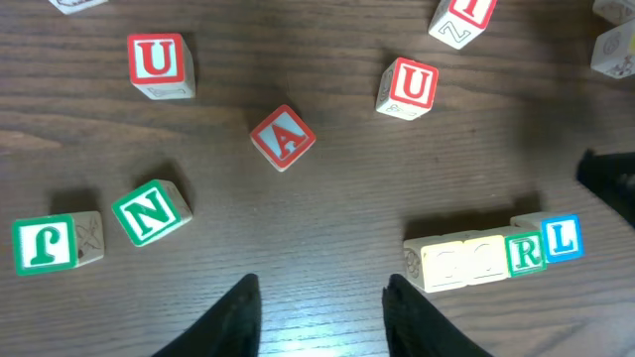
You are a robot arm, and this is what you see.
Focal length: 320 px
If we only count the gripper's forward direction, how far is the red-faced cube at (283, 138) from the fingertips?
~4.6 inches.
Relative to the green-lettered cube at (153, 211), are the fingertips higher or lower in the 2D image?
Lower.
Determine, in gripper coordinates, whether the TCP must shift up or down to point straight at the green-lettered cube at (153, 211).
Down.
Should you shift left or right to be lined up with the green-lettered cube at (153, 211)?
Left.
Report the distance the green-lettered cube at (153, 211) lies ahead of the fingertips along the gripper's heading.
~3.4 inches.
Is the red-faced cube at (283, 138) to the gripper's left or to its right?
Left.
